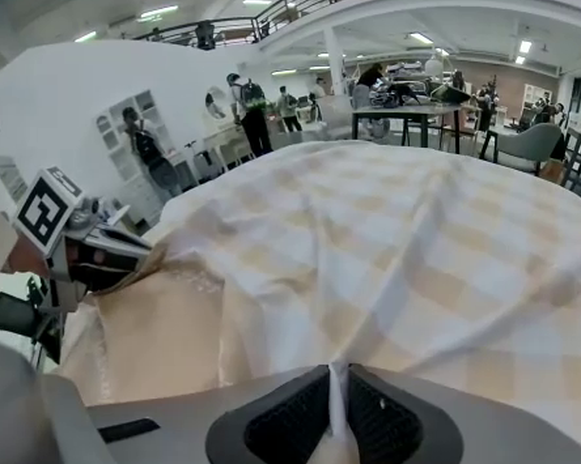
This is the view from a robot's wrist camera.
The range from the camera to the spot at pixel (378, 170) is 24.9 cm.
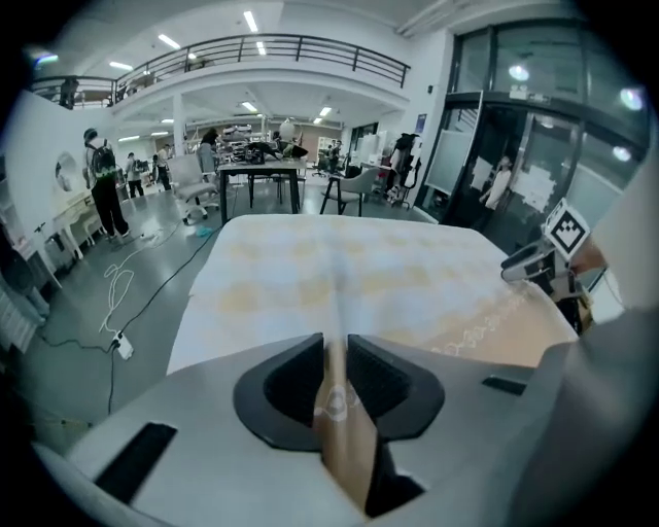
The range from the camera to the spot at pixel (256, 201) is 228.3 cm.
